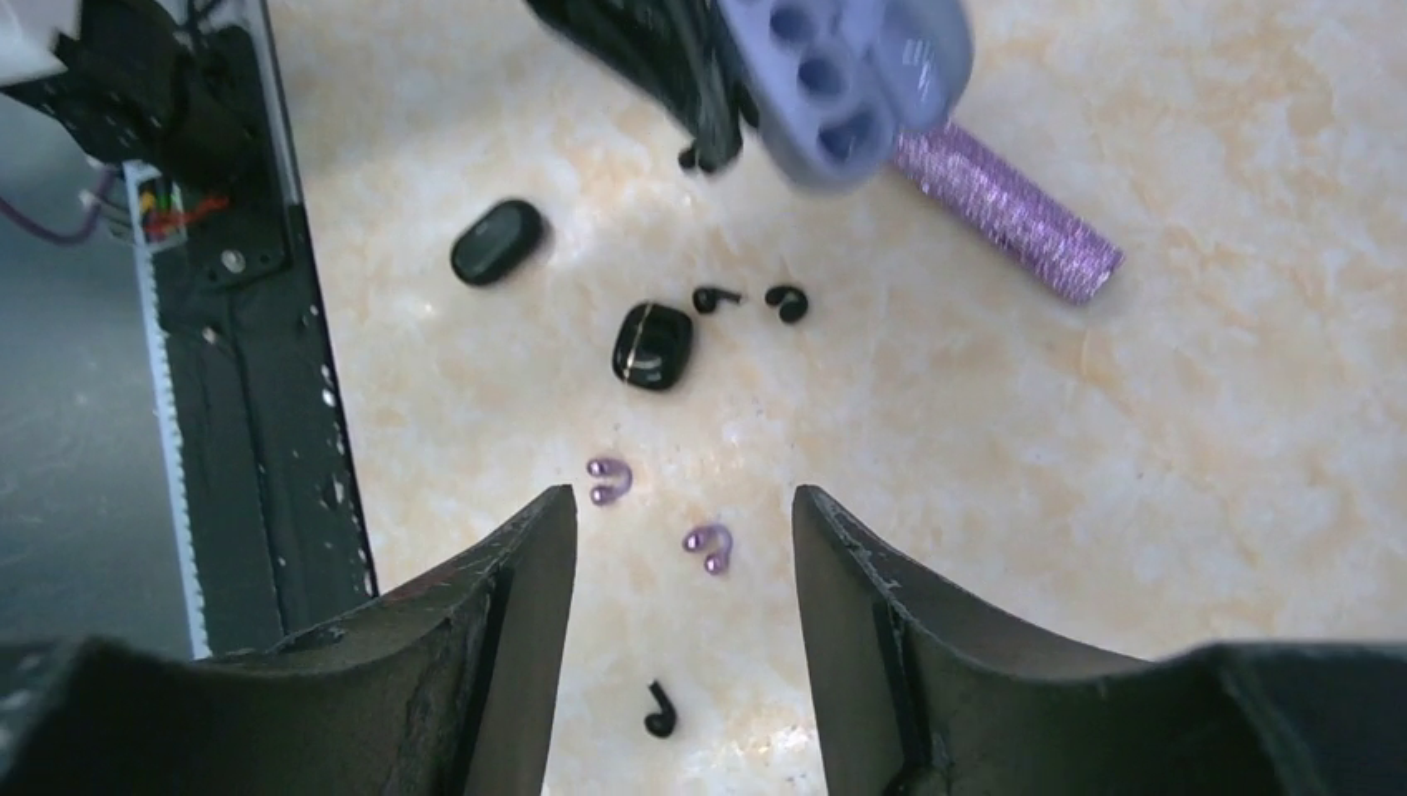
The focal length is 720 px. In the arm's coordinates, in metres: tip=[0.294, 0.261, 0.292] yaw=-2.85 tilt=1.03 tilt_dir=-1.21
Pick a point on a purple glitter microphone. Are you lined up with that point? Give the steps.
Purple glitter microphone: at (959, 173)
Going straight down, the gripper lands at: (747, 512)
Error right in the picture: about 0.122 m
Error up in the picture: about 0.188 m
Picture right, in the arm's axes = (cos(yaw), sin(yaw)) = (cos(-2.85), sin(-2.85)) = (-0.958, -0.287)
Picture up, in the arm's axes = (-sin(yaw), cos(yaw)) = (0.287, -0.958)
Move = error right * picture right + error up * picture up = 0.122 * (-0.958, -0.287) + 0.188 * (0.287, -0.958) = (-0.063, -0.215) m
New position = tip + move = (0.294, 0.261) + (-0.063, -0.215) = (0.231, 0.046) m
Length of the move = sqrt((-0.063)^2 + (-0.215)^2) = 0.224 m
Lined up (within 0.02 m)? 0.224 >= 0.02, so no
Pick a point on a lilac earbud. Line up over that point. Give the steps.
Lilac earbud: at (710, 534)
Going straight down, the gripper lands at: (747, 512)
Error right in the picture: about -0.022 m
Error up in the picture: about -0.013 m
Picture right, in the arm's axes = (cos(yaw), sin(yaw)) = (cos(-2.85), sin(-2.85)) = (-0.958, -0.287)
Picture up, in the arm's axes = (-sin(yaw), cos(yaw)) = (0.287, -0.958)
Move = error right * picture right + error up * picture up = -0.022 * (-0.958, -0.287) + (-0.013) * (0.287, -0.958) = (0.017, 0.019) m
New position = tip + move = (0.294, 0.261) + (0.017, 0.019) = (0.311, 0.280) m
Length of the move = sqrt(0.017^2 + 0.019^2) = 0.025 m
Lined up to begin with (within 0.02 m)? 0.025 >= 0.02, so no
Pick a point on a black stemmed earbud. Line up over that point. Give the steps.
Black stemmed earbud: at (783, 297)
Going straight down, the gripper lands at: (747, 512)
Error right in the picture: about 0.023 m
Error up in the picture: about 0.130 m
Picture right, in the arm's axes = (cos(yaw), sin(yaw)) = (cos(-2.85), sin(-2.85)) = (-0.958, -0.287)
Picture up, in the arm's axes = (-sin(yaw), cos(yaw)) = (0.287, -0.958)
Move = error right * picture right + error up * picture up = 0.023 * (-0.958, -0.287) + 0.130 * (0.287, -0.958) = (0.015, -0.131) m
New position = tip + move = (0.294, 0.261) + (0.015, -0.131) = (0.309, 0.130) m
Length of the move = sqrt(0.015^2 + (-0.131)^2) = 0.132 m
Lined up to begin with (within 0.02 m)? 0.132 >= 0.02, so no
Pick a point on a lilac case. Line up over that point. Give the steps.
Lilac case: at (856, 65)
Going straight down, the gripper lands at: (747, 512)
Error right in the picture: about 0.039 m
Error up in the picture: about 0.102 m
Picture right, in the arm's axes = (cos(yaw), sin(yaw)) = (cos(-2.85), sin(-2.85)) = (-0.958, -0.287)
Picture up, in the arm's axes = (-sin(yaw), cos(yaw)) = (0.287, -0.958)
Move = error right * picture right + error up * picture up = 0.039 * (-0.958, -0.287) + 0.102 * (0.287, -0.958) = (-0.008, -0.109) m
New position = tip + move = (0.294, 0.261) + (-0.008, -0.109) = (0.286, 0.152) m
Length of the move = sqrt((-0.008)^2 + (-0.109)^2) = 0.109 m
Lined up to begin with (within 0.02 m)? 0.109 >= 0.02, so no
